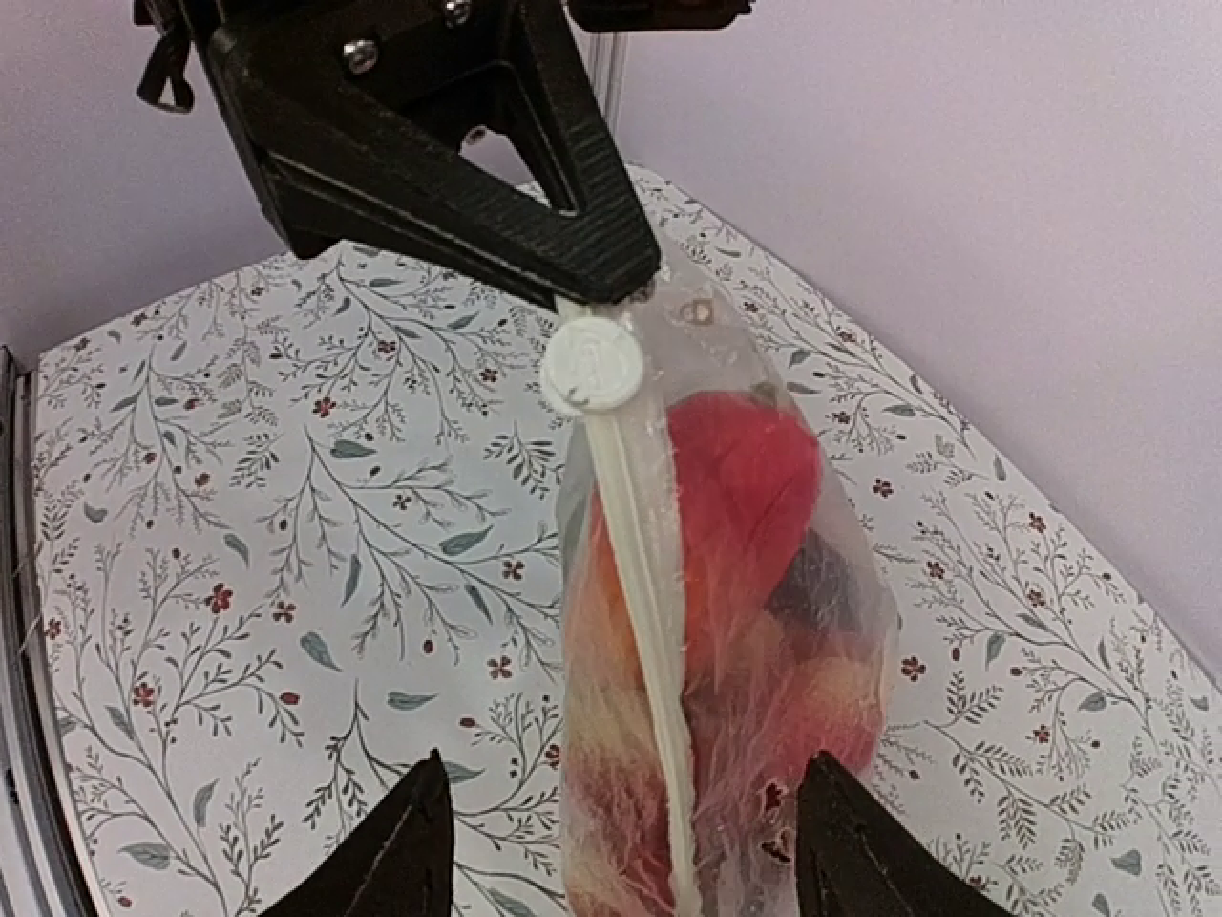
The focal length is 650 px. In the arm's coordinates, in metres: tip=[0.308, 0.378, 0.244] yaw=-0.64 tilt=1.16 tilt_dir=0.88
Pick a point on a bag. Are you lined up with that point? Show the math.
Bag: at (663, 520)
Spot straight below the gripper: (570, 880)
Gap right in the picture ≈ 0.005 m
Gap up in the picture ≈ 0.036 m
Picture right, in the arm's axes = (cos(yaw), sin(yaw)) = (cos(-0.64), sin(-0.64)) = (0.802, -0.597)
Picture up, in the arm's axes = (-sin(yaw), cos(yaw)) = (0.597, 0.802)
Move = gap right · picture right + gap up · picture up = 0.005 · (0.802, -0.597) + 0.036 · (0.597, 0.802) = (0.026, 0.026) m
New position = tip + move = (0.308, 0.378) + (0.026, 0.026) = (0.334, 0.404) m
Length of the move = √(0.026² + 0.026²) = 0.037 m
Lined up (within 0.02 m)? 0.037 ≥ 0.02, so no
